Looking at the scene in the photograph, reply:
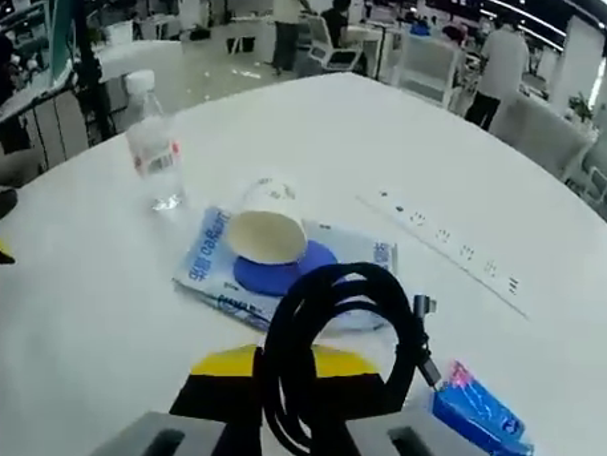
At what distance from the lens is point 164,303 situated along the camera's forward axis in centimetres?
25.4

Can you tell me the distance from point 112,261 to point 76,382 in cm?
15.4

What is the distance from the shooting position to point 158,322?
23.8cm

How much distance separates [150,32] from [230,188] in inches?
224.01

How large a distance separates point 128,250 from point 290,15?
3626 millimetres

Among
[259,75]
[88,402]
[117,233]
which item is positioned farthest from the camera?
[259,75]

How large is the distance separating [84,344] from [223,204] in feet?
0.82

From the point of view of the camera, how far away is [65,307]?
0.22 meters

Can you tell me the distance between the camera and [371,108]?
26.15 inches

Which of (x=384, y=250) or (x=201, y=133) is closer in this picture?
(x=384, y=250)

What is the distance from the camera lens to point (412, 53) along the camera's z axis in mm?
1876

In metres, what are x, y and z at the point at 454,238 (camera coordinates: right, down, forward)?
(0.216, 0.015, 0.360)

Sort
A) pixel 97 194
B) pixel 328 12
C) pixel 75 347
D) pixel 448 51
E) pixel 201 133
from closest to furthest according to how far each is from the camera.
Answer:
pixel 75 347
pixel 97 194
pixel 201 133
pixel 448 51
pixel 328 12

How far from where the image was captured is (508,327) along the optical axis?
26.2 centimetres

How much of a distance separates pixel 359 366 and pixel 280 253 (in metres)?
0.19

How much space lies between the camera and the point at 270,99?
647 millimetres

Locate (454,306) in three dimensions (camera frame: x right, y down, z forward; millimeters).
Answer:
(176, 89, 283)

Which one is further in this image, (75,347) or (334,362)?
(75,347)

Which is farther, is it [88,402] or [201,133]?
[201,133]

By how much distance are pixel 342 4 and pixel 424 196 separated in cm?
285.3

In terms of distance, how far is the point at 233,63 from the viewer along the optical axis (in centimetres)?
380.7

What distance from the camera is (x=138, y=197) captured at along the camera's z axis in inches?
14.16

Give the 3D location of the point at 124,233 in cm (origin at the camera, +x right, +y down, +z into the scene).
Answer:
(-23.1, 0.7, 31.1)
